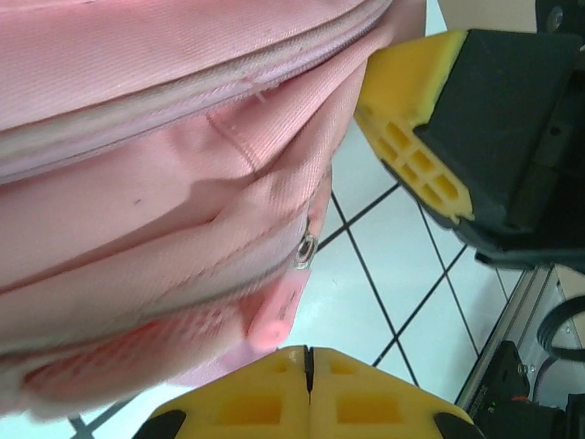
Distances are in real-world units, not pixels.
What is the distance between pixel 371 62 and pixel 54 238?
11.2 cm

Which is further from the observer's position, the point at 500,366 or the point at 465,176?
the point at 500,366

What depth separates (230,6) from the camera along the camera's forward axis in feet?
0.335

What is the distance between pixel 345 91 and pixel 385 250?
0.687ft

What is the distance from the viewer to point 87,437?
167 millimetres

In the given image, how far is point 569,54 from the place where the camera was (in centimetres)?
11.5

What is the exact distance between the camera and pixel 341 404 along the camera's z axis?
0.068m

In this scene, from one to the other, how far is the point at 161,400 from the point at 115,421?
0.84 inches

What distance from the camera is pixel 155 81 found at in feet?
0.299

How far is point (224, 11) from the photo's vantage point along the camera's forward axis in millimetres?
101

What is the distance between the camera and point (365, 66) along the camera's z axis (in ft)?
0.442

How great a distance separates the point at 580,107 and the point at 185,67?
4.52 inches

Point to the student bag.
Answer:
[133,133]

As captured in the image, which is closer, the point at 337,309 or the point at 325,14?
the point at 325,14

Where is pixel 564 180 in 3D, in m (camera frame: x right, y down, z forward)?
(0.082, -0.012, 0.116)

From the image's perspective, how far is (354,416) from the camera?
0.233 feet

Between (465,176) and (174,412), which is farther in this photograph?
(465,176)

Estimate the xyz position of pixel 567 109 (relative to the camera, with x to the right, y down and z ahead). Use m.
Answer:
(0.082, -0.033, 0.116)
